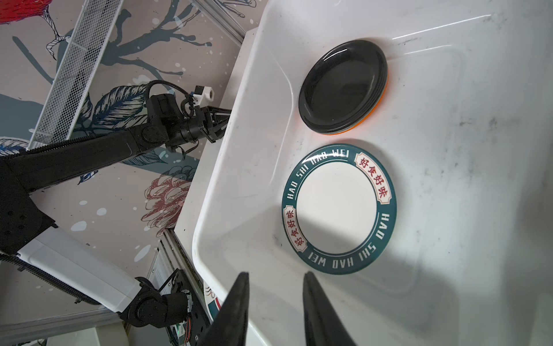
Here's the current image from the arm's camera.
point 60,148 depth: 34.8 centimeters
point 101,149 camera range: 39.0 centimeters
distance from camera to point 261,242: 35.2 centimeters
depth of point 391,103: 28.6 centimeters
